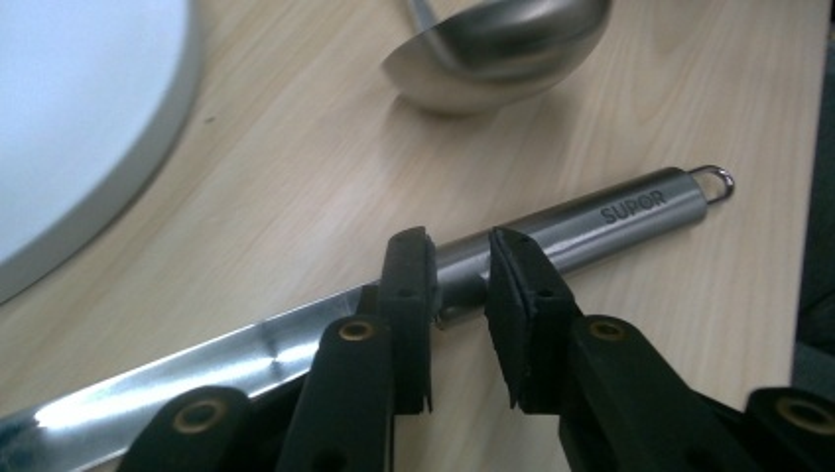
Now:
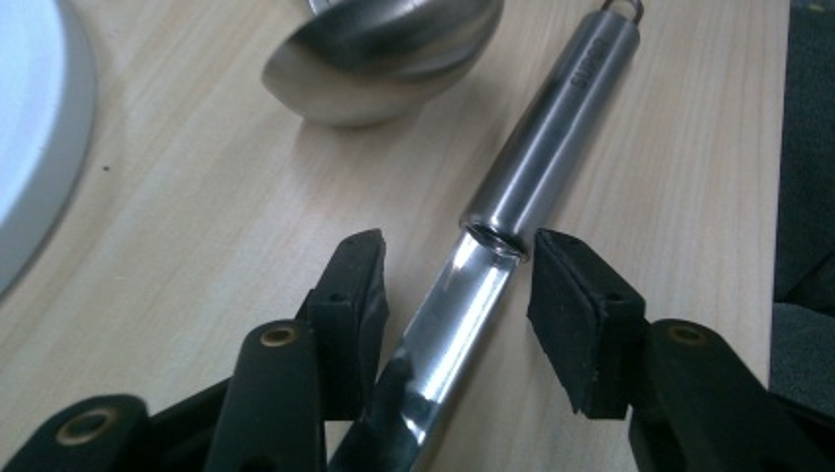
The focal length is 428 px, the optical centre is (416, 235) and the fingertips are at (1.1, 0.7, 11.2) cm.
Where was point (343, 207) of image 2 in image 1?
[426, 187]
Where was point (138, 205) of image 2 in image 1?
[238, 158]
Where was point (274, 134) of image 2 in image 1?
[366, 112]
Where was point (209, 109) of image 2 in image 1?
[307, 80]
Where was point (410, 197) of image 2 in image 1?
[486, 186]
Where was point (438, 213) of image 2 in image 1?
[509, 204]
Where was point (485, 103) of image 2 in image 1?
[557, 114]
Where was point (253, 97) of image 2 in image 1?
[347, 75]
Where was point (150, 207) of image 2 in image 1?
[248, 161]
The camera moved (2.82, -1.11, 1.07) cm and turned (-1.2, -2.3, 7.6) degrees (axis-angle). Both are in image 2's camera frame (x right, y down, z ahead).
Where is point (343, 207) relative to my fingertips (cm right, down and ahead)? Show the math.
In image 1: (426, 187)
Lens distortion: small
Without the rotation = (426, 187) rotated by (1.2, 2.3, -7.6) degrees = (436, 176)
Parallax in x = 436 − 343 = 93 px
Pixels from centre = 436 − 416 = 20 px
Depth = (focal length × move right − pixels from centre × move ahead) / parallax = (428 × 2.82 − 20 × 1.07) / 93 = (1206.96 − 21.4) / 93 = 1185.56 / 93 = 12.7 cm
Right of the camera = (x − centre x) × depth / focal length = (343 − 416) × 12.7 / 428 = -2.2 cm
Down from the camera = (y − centre y) × depth / focal length = (207 − 235) × 12.7 / 428 = -0.8 cm
Offset = (right, down, depth) − fingertips = (-2.2, -0.8, 12.7) − (1.1, 0.7, 11.2) = (-3.3, -1.5, 1.5) cm
If I closed now, would that point be between the fingertips? no
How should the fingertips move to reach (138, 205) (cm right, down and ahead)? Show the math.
In image 1: (238, 158)
Lens distortion: small
Without the rotation = (238, 158) rotated by (1.2, 2.3, -7.6) degrees = (248, 173)
Parallax in x = 248 − 138 = 110 px
Pixels from centre = 248 − 416 = -168 px
Depth = (focal length × move right − pixels from centre × move ahead) / parallax = (428 × 2.82 − (-168) × 1.07) / 110 = (1206.96 − (-179.76)) / 110 = 1386.72 / 110 = 12.6 cm
Right of the camera = (x − centre x) × depth / focal length = (138 − 416) × 12.6 / 428 = -8.2 cm
Down from the camera = (y − centre y) × depth / focal length = (205 − 235) × 12.6 / 428 = -0.9 cm
Offset = (right, down, depth) − fingertips = (-8.2, -0.9, 12.6) − (1.1, 0.7, 11.2) = (-9.3, -1.6, 1.4) cm
If I closed now, would that point be between the fingertips? no
